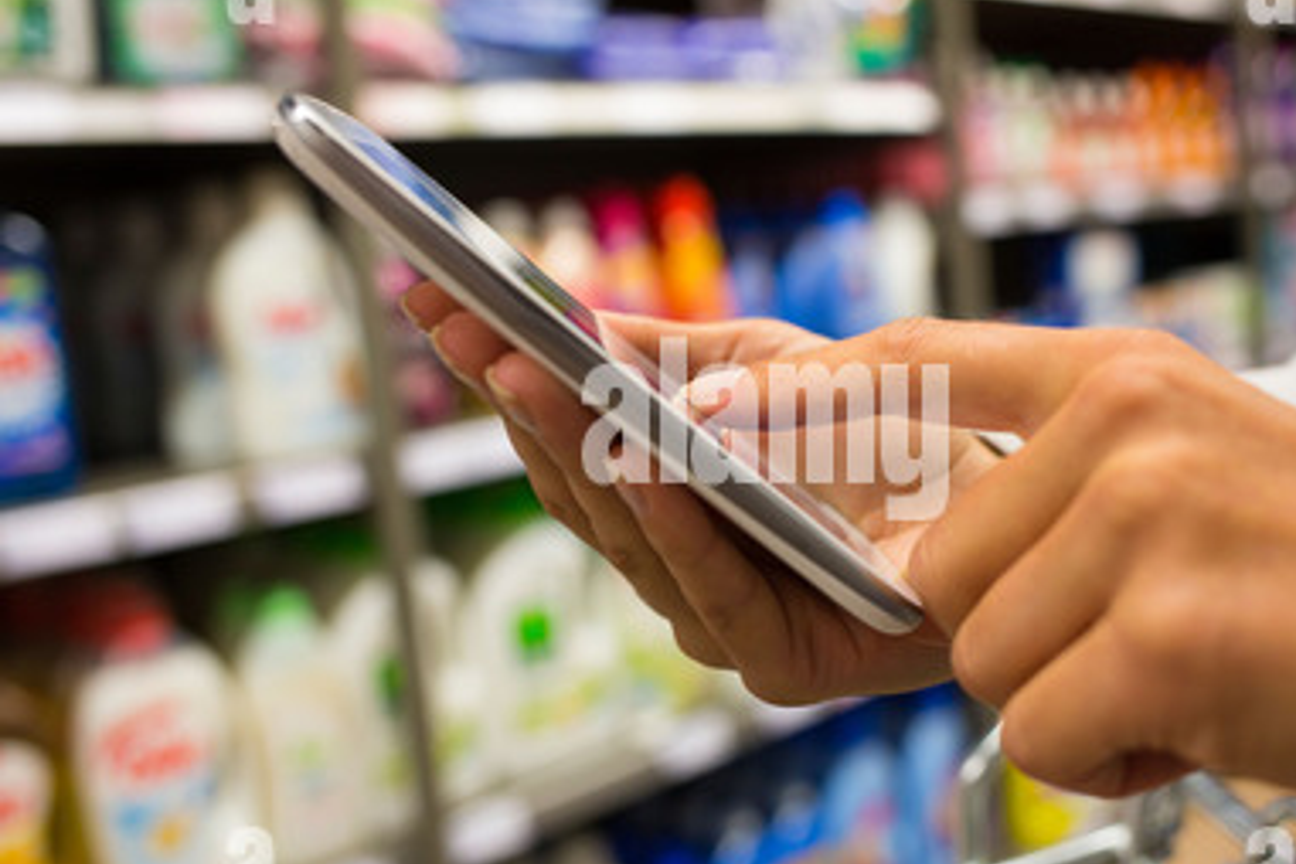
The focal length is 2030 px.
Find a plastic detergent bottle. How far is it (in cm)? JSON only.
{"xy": [151, 760], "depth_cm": 149.6}
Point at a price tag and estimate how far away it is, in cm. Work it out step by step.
Pixel: (181, 511)
Endpoints: (124, 525), (239, 501)
Apparent size = √((239 - 124)² + (525 - 501)²) = 117 px
True size ≈ 8.5 cm
Distance from the camera = focal length × true size / apparent size = 2030 × 8.5 / 117 = 147.5 cm
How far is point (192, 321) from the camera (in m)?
1.547
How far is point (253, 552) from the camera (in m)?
1.704
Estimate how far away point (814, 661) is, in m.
0.914
